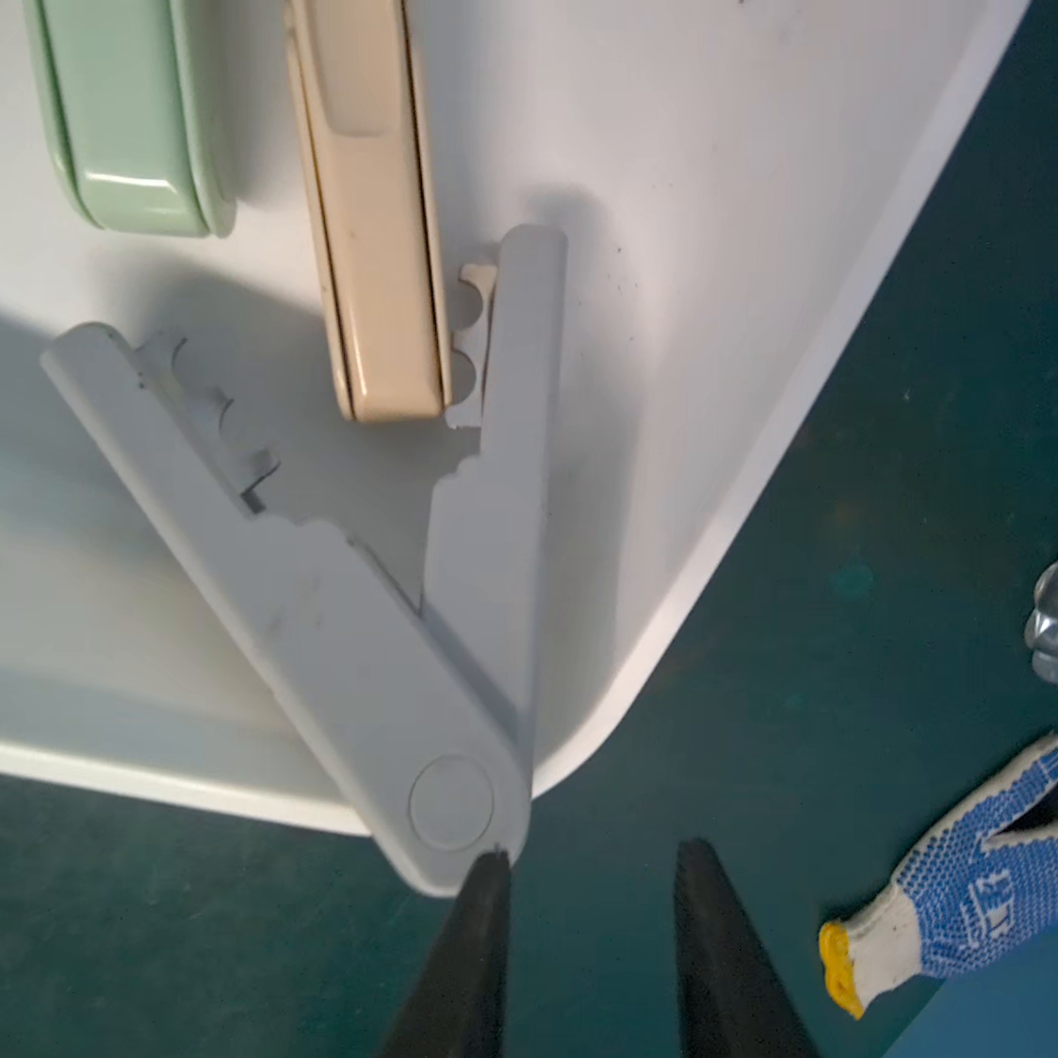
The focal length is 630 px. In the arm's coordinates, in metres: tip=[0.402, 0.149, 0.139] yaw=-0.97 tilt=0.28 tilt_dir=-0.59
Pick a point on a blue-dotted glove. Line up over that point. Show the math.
Blue-dotted glove: pixel (1002, 870)
Spot straight below the gripper: (482, 575)
Offset right in the picture ≈ 0.265 m
Offset up in the picture ≈ -0.184 m
Picture right, in the arm's axes = (cos(yaw), sin(yaw)) = (cos(-0.97), sin(-0.97)) = (0.565, -0.825)
Picture up, in the arm's axes = (-sin(yaw), cos(yaw)) = (0.825, 0.565)
Move = offset right × picture right + offset up × picture up = 0.265 × (0.565, -0.825) + (-0.184) × (0.825, 0.565) = (-0.002, -0.323) m
New position = tip + move = (0.402, 0.149) + (-0.002, -0.323) = (0.400, -0.174) m
Length of the move = √((-0.002)² + (-0.323)²) = 0.323 m
Lined up before the move (within 0.02 m)? 0.323 ≥ 0.02, so no
